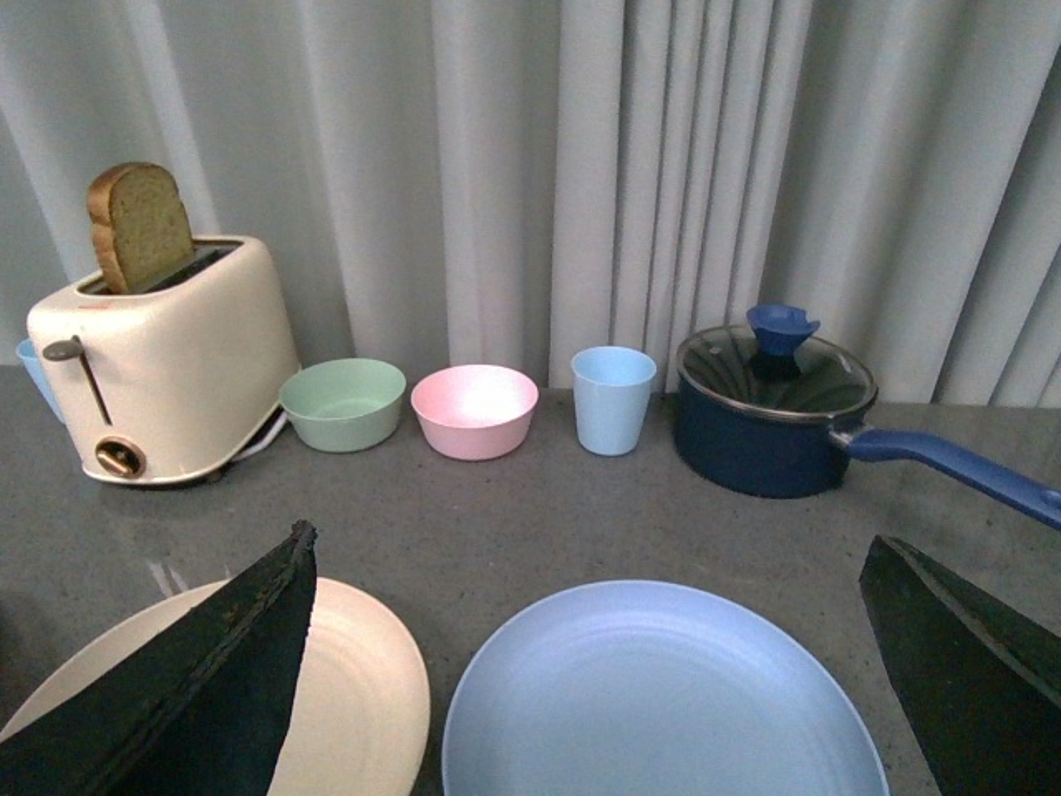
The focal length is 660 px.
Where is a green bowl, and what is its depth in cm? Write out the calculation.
Location: (334, 405)
Endpoints: (282, 405), (400, 405)
Size in pixels = 400 - 282 = 118 px
Physical size: about 11.1 cm
Depth = focal length * physical size / size in pixels = 660 * 11.1 / 118 = 62.1 cm
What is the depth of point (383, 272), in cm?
67.7
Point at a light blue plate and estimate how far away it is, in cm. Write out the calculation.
Location: (620, 687)
Endpoints: (458, 688), (838, 688)
Size in pixels = 838 - 458 = 380 px
Physical size: about 21.1 cm
Depth = focal length * physical size / size in pixels = 660 * 21.1 / 380 = 36.6 cm
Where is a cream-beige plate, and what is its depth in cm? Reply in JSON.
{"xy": [355, 742], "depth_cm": 36.0}
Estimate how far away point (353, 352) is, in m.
0.746
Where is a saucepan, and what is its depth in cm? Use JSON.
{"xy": [775, 398], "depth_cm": 53.1}
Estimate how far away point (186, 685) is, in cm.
6.8
